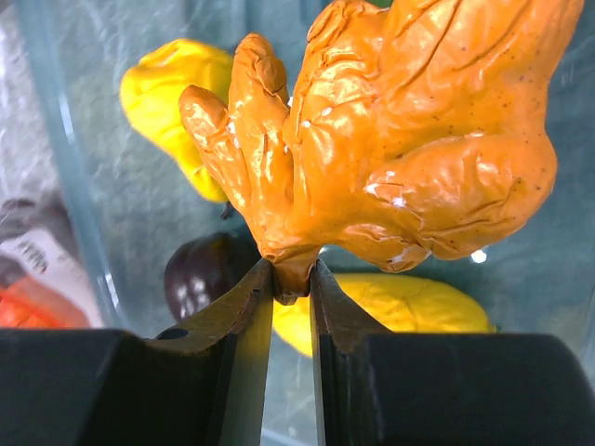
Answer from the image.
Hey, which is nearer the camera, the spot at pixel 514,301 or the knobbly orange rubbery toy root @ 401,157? The knobbly orange rubbery toy root @ 401,157.
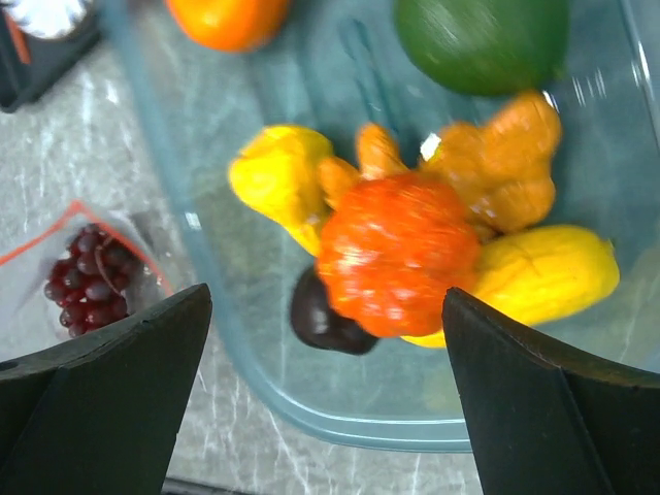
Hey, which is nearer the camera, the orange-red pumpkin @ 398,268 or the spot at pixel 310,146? The orange-red pumpkin @ 398,268.
